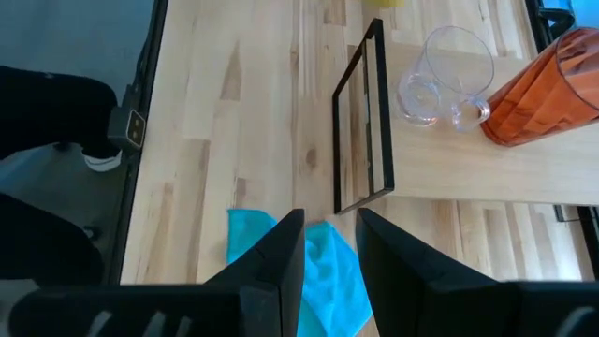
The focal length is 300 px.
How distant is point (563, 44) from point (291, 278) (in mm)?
345

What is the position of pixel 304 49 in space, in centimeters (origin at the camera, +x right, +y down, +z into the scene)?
(-0.2, -21.4, 54.1)

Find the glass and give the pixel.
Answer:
[440,76]

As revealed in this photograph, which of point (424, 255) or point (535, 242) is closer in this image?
point (424, 255)

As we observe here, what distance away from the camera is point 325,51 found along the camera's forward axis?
0.546 m

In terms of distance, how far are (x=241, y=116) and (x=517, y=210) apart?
1.599ft

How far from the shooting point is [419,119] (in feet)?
1.142

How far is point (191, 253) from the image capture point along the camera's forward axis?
41.6 cm

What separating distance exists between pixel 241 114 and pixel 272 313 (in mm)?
462

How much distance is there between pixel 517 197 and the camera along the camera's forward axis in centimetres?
35.0

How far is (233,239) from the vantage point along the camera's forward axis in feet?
1.402

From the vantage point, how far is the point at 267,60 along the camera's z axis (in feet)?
1.717

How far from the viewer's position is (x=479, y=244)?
19.04 inches

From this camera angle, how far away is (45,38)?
126.5 cm

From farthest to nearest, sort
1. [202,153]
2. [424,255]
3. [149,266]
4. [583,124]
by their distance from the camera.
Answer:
[202,153] > [149,266] > [583,124] > [424,255]

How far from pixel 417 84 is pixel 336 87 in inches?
8.64

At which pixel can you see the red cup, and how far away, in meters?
(533, 94), 0.289 meters

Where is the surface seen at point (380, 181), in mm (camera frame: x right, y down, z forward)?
(74, 12, 301)

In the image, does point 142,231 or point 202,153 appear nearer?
point 142,231
